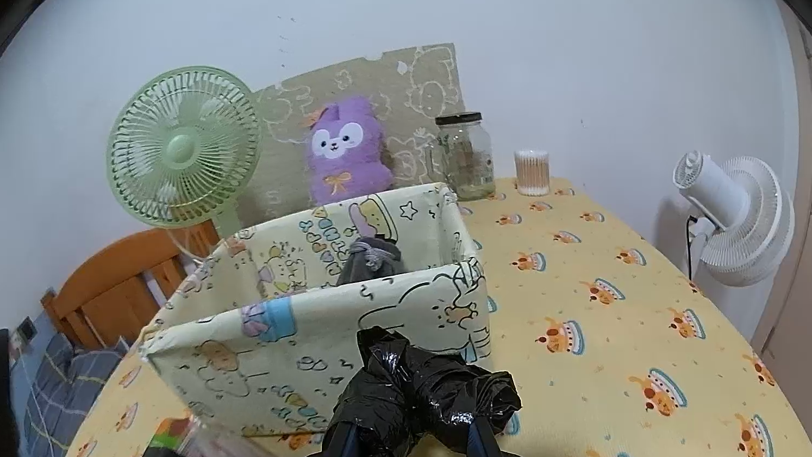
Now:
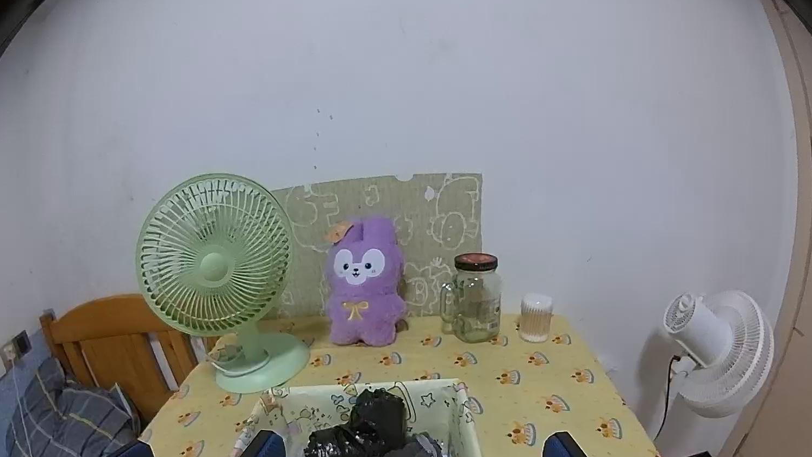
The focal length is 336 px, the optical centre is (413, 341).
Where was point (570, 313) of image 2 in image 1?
[571, 176]
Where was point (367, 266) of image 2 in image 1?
[345, 138]
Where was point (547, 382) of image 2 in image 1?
[553, 222]
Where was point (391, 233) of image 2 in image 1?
[366, 108]
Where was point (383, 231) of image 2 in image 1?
[358, 106]
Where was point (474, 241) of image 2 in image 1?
[456, 107]
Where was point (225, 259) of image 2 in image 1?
[191, 138]
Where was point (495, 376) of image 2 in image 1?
[493, 220]
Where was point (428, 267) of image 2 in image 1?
[412, 139]
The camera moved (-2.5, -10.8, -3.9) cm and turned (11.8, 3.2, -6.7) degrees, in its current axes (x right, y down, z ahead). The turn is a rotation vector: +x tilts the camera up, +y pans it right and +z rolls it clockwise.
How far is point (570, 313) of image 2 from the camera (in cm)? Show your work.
In image 1: (571, 176)
Lens distortion: too large to triangulate
Depth ≈ 66.0 cm
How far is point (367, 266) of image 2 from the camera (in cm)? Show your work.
In image 1: (345, 138)
Lens distortion: too large to triangulate
Depth ≈ 54.0 cm
